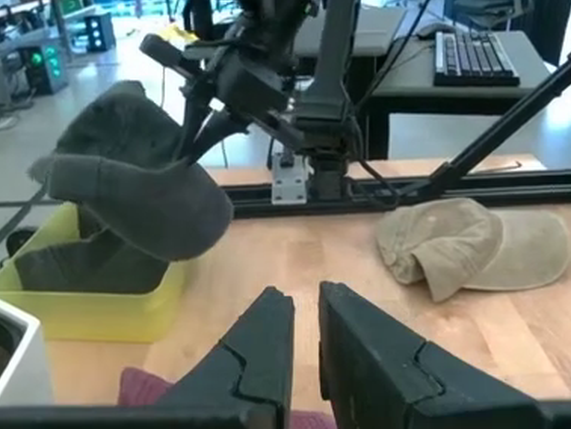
**Which side of the frame should the arm head for if it wants to touch the hat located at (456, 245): right or left?
a) left b) right**
b) right

**Rotating the image by a half turn, which half holds the shallow yellow plastic bin located at (80, 316), left or right?
a) right b) left**
a) right

**Trimming one side off the image so that the hat stays in, which side goes, the left or right?
a) left b) right**
a) left

